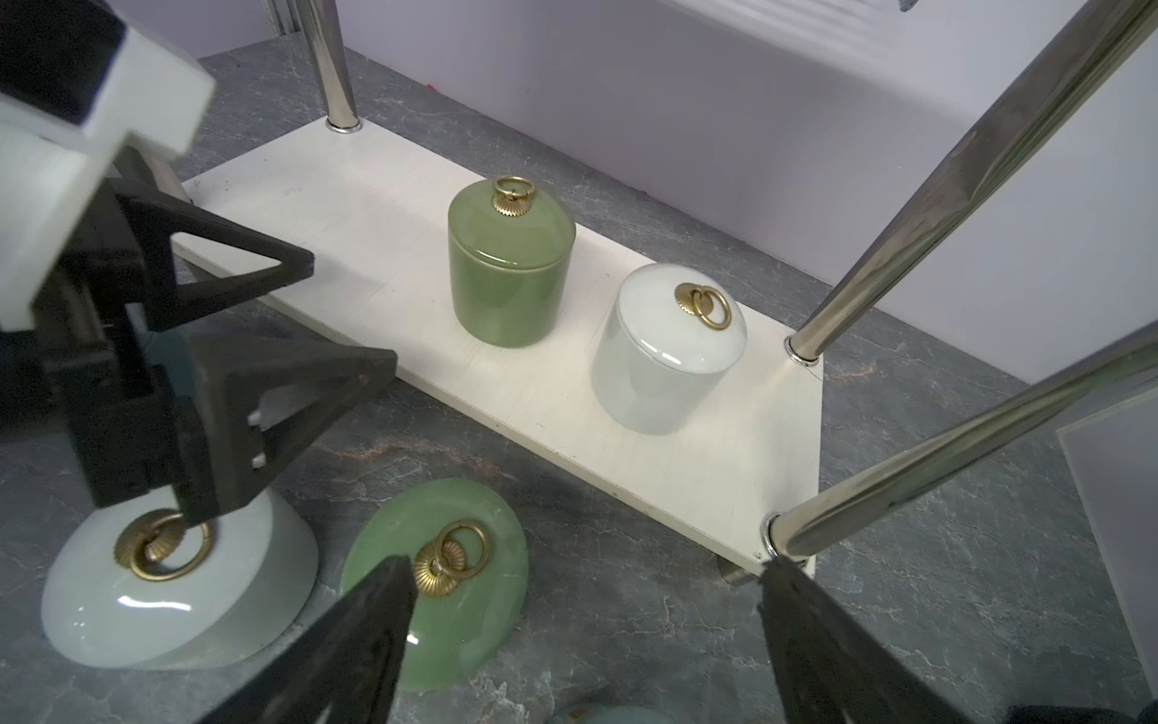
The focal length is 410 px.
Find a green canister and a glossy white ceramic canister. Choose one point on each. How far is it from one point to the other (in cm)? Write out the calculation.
Green canister: pixel (512, 227), depth ≈ 22.7 cm
Glossy white ceramic canister: pixel (202, 619), depth ≈ 15.7 cm
Offset in the image plane ≈ 19.5 cm
Depth offset = 22.7 − 15.7 = 7.0 cm
Total distance = √(offset in the image plane² + depth offset²) = √(19.5² + 7.0²) = 20.7 cm
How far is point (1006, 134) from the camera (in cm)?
20.6
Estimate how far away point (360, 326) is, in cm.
26.7
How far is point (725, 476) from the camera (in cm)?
26.3
